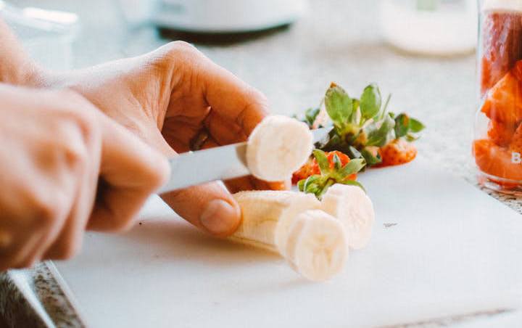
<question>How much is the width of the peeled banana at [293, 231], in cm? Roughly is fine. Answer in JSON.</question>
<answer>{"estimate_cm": 3}</answer>
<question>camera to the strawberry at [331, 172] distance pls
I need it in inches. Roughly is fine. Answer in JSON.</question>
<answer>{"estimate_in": 22}</answer>
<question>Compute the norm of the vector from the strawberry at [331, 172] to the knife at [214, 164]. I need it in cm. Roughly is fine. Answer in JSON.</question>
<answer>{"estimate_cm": 8}</answer>
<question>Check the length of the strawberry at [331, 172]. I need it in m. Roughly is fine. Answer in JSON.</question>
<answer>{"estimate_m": 0.04}</answer>
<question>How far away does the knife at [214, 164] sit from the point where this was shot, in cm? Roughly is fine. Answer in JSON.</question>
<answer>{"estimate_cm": 49}</answer>
